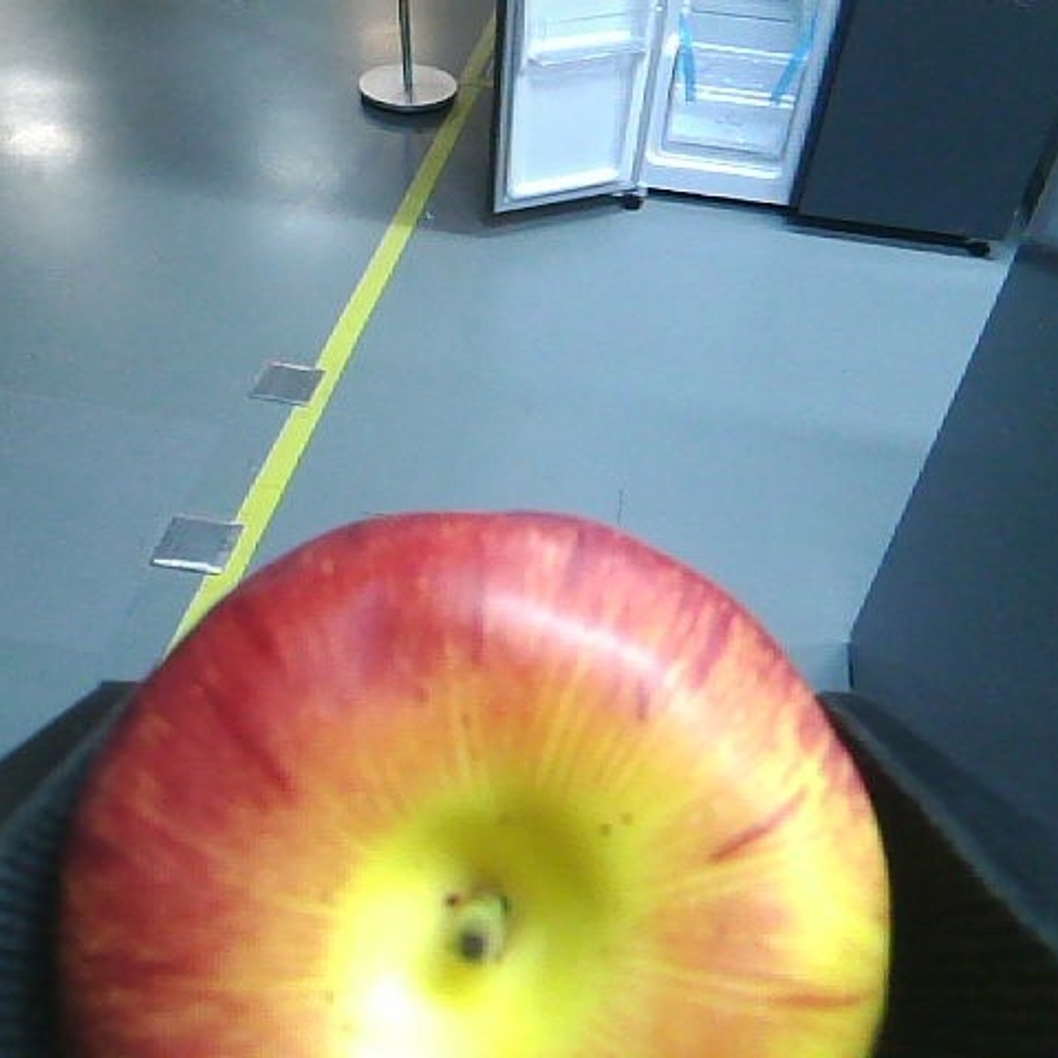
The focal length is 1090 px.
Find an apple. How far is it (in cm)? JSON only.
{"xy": [470, 816], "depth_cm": 8.9}
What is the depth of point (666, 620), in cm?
9.4
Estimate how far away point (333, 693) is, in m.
0.089
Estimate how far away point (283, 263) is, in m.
2.395
